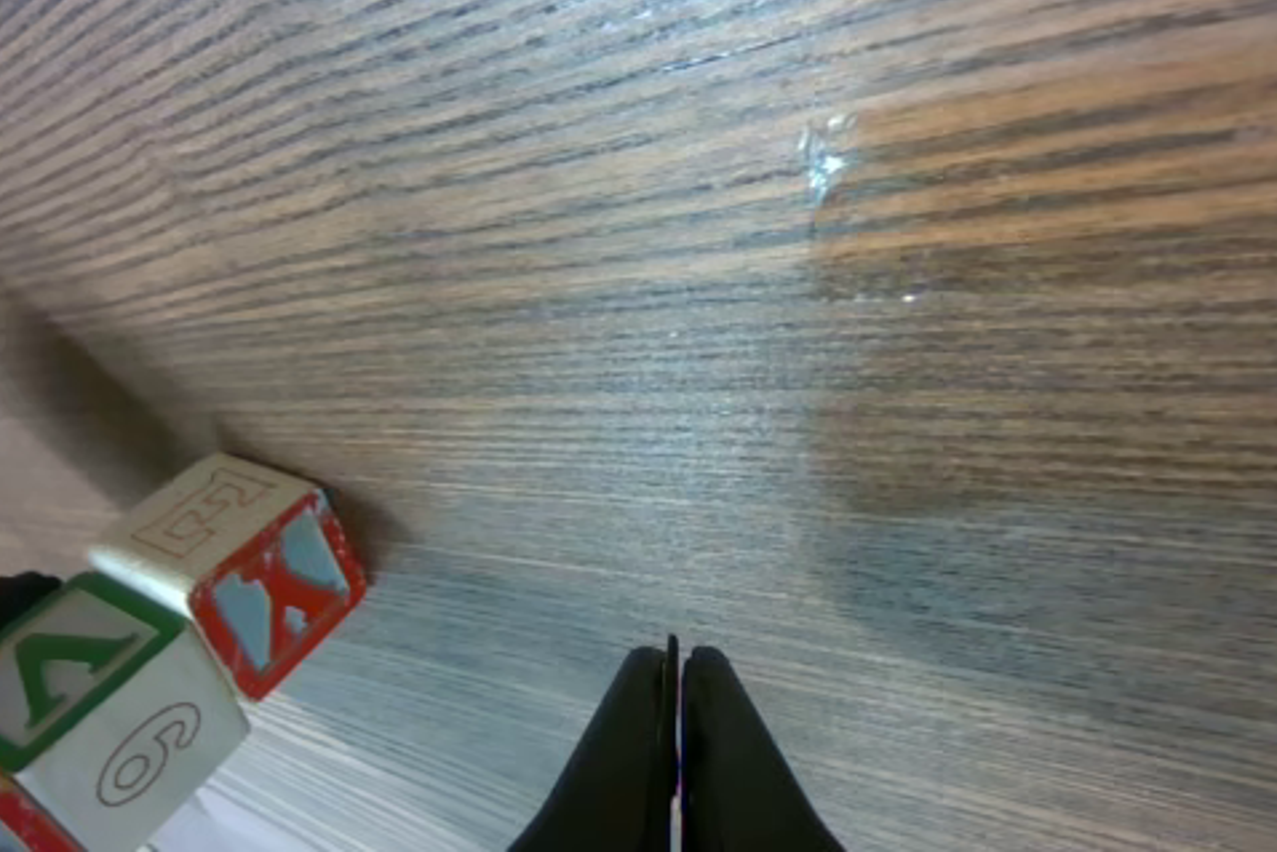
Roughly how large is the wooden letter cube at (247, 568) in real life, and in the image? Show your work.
Physical span ≈ 4.0 cm
Edge pixels: (165, 486), (318, 639)
Span in the image = √((318 - 165)² + (639 - 486)²) = 216 px
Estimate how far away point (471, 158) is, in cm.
9.7
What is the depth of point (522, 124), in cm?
9.1
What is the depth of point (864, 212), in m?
0.08
